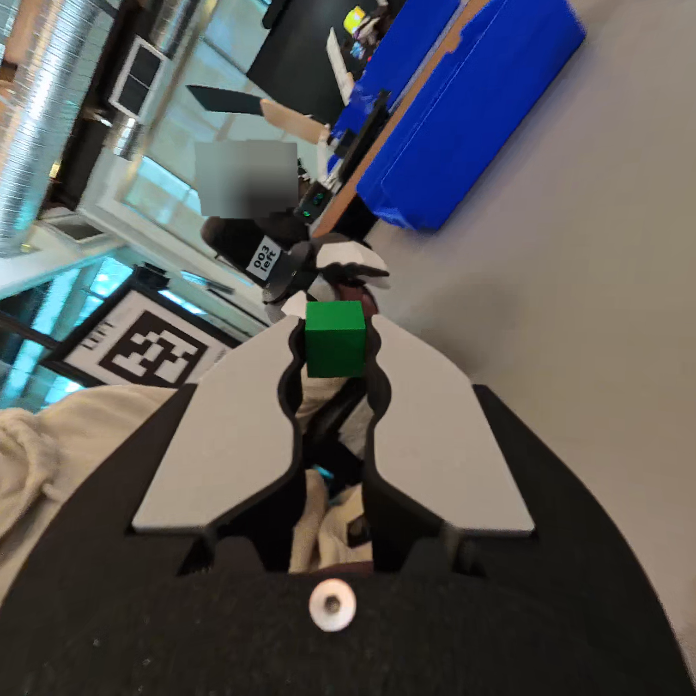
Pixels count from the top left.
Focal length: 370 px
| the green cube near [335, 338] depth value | 121 mm. |
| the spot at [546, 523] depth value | 64 mm. |
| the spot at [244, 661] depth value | 44 mm. |
